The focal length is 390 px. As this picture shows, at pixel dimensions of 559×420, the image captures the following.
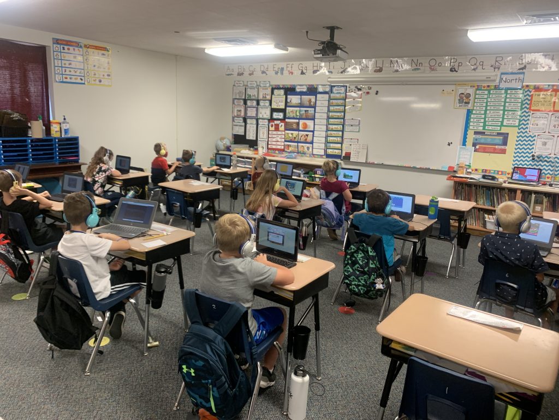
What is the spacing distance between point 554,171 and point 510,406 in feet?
18.1

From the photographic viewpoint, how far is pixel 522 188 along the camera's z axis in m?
5.86

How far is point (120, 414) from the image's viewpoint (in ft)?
7.25

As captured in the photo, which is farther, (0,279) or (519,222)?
(0,279)

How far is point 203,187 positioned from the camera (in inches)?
211

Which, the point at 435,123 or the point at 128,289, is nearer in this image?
the point at 128,289

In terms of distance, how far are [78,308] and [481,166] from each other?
6320mm

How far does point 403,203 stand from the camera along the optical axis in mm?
4207

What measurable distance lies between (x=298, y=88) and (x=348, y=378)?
6.70m

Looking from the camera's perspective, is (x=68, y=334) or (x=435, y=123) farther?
(x=435, y=123)

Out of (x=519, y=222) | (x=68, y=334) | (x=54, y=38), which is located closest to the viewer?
(x=68, y=334)

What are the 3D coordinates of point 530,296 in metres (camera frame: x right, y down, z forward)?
(1.84, 0.63, 2.85)

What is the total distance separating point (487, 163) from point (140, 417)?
20.7 ft

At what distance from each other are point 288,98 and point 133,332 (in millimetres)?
6470

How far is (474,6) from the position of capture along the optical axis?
3500 millimetres

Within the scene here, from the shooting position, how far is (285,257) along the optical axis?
2.68m

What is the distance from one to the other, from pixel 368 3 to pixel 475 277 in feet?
10.7

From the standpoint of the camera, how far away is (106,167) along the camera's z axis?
562cm

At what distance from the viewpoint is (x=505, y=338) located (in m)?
1.80

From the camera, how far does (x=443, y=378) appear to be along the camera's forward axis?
148 centimetres

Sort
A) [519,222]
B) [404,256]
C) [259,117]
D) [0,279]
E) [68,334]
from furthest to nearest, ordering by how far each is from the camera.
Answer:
[259,117] → [404,256] → [0,279] → [519,222] → [68,334]

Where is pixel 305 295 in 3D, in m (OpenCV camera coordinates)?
(0.16, 0.50, 2.29)

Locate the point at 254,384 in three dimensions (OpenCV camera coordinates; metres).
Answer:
(-0.14, 0.94, 2.09)
